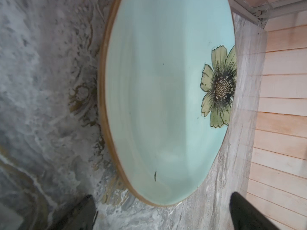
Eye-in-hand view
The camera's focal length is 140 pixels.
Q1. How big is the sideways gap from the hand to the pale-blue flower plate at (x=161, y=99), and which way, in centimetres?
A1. 0.1 to the right

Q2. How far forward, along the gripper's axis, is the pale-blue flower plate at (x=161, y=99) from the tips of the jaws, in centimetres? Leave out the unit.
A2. 5.8

